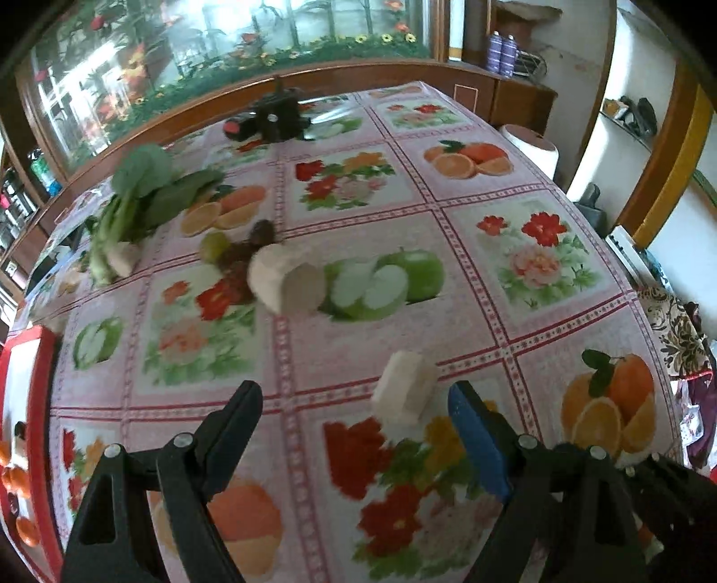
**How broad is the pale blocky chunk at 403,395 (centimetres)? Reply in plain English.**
I'd say 2.4 cm.

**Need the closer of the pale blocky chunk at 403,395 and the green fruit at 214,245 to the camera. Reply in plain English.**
The pale blocky chunk is the nearer one.

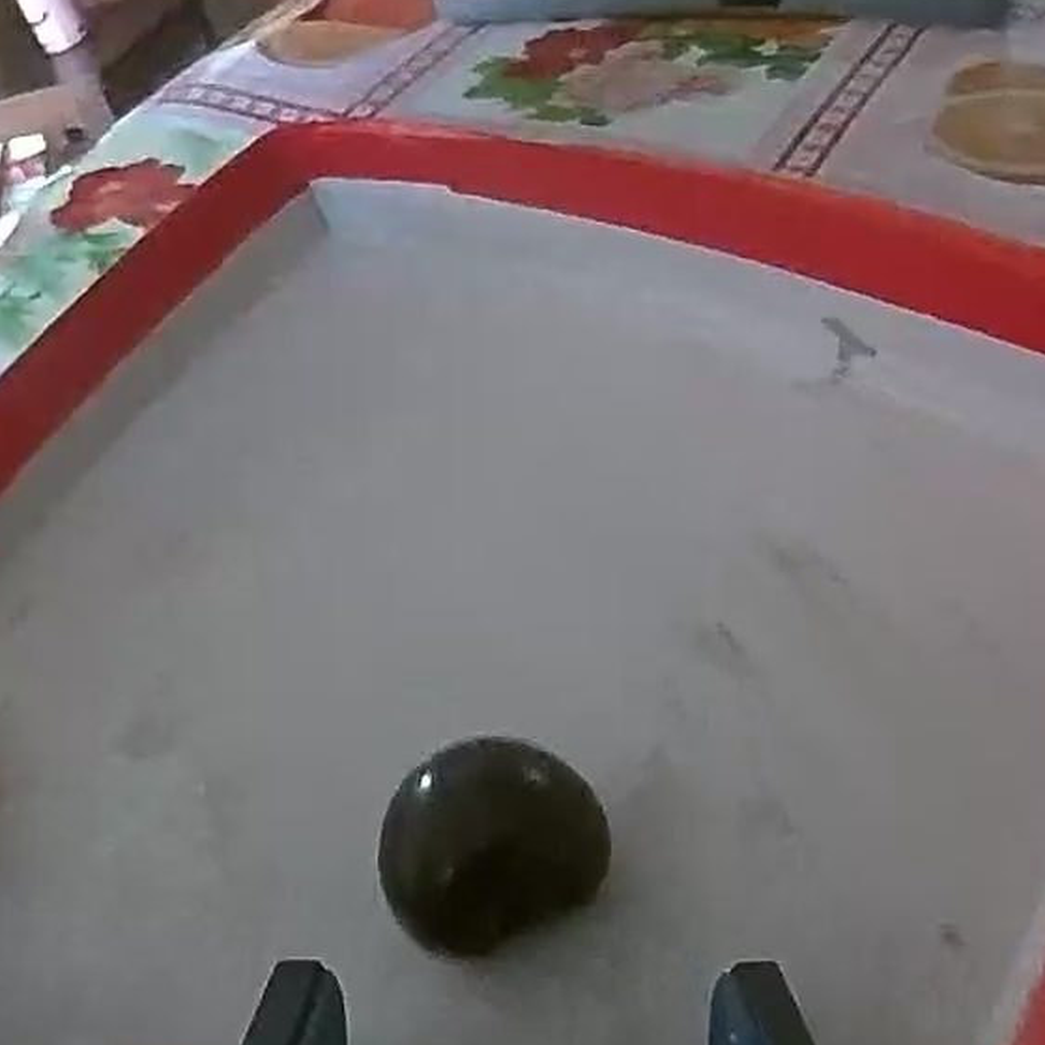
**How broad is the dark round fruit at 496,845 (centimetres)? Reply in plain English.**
I'd say 2.9 cm.

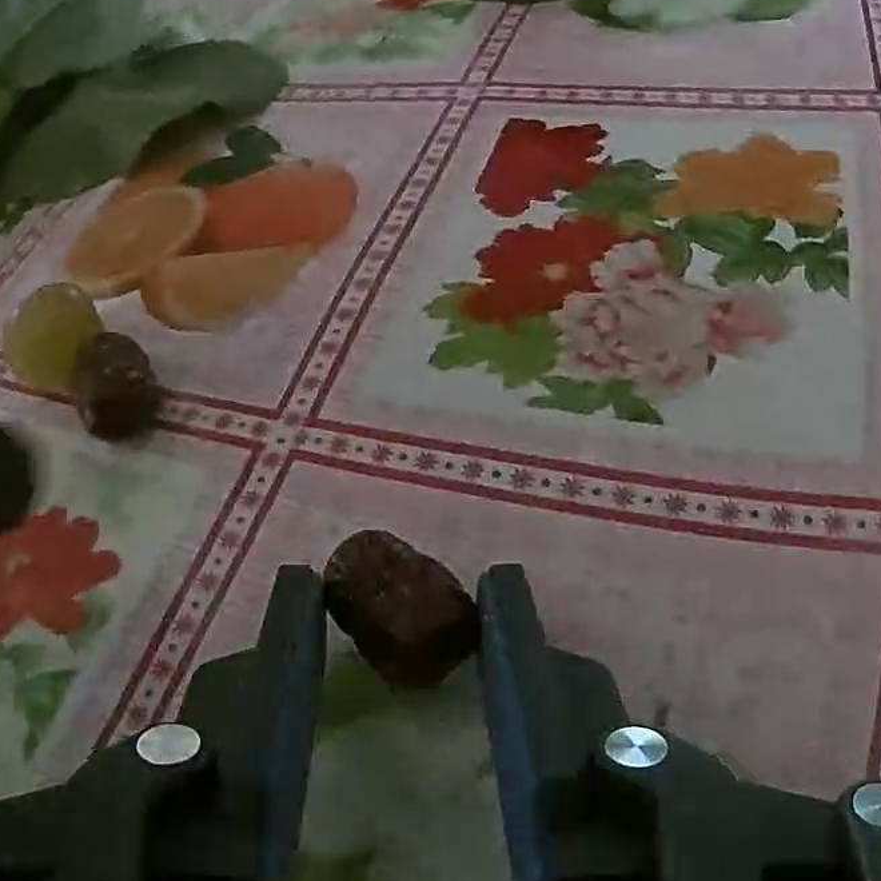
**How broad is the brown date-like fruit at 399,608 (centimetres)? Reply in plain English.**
I'd say 1.9 cm.

